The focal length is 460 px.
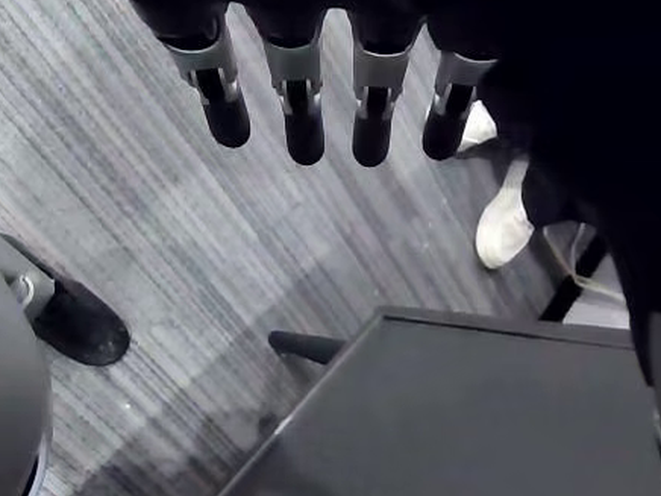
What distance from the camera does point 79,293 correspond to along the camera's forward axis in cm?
54.4

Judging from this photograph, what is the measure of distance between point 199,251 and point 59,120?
21.5 centimetres

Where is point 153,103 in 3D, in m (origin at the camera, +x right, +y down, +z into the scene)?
(-0.219, -0.181, 0.593)

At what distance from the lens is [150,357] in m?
0.610

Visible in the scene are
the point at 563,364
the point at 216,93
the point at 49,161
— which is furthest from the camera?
the point at 49,161

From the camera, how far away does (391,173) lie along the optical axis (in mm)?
755

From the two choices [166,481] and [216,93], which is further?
[166,481]

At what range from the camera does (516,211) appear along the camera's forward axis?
2.700 feet

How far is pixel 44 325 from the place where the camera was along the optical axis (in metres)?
0.524

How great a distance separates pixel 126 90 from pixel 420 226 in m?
0.481

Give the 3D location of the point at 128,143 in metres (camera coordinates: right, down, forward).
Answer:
(-0.244, -0.129, 0.586)

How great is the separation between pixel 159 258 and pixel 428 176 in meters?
0.448

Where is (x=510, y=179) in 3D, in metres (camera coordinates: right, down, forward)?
(0.353, -0.134, 0.850)

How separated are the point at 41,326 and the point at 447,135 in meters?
0.519

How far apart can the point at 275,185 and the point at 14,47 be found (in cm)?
32.7

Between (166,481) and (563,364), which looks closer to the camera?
(563,364)

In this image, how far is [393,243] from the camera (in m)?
0.763

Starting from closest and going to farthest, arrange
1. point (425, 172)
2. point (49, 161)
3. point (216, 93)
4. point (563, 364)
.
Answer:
point (216, 93), point (563, 364), point (49, 161), point (425, 172)

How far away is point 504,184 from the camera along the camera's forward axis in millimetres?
859

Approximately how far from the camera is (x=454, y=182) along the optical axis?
2.670 ft

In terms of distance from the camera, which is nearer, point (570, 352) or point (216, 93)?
point (216, 93)

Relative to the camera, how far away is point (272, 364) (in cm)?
67.7

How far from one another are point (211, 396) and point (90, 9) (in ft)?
1.645
